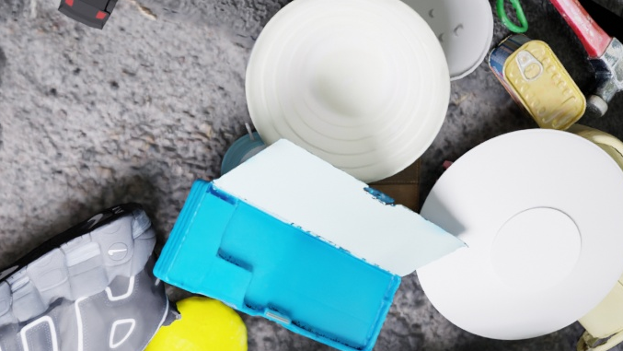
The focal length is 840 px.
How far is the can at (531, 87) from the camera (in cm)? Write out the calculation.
Edge pixels: (505, 37), (572, 125)
Actual span ≈ 11.2 cm
Span in the image = √((572 - 505)² + (125 - 37)²) = 111 px
Distance from the camera = focal length × actual span / span in the image = 840 × 11.2 / 111 = 84.8 cm
